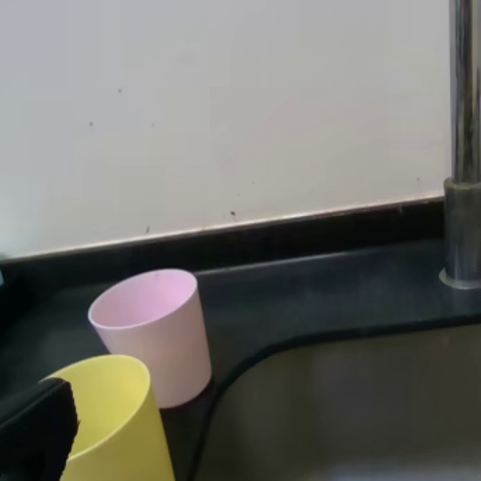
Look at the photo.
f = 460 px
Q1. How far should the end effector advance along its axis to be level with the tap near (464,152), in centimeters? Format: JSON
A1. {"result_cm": 29.7}

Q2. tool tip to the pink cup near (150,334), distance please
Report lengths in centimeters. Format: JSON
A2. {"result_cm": 22.5}

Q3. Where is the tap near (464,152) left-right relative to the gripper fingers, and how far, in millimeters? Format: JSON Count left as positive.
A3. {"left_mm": -129}

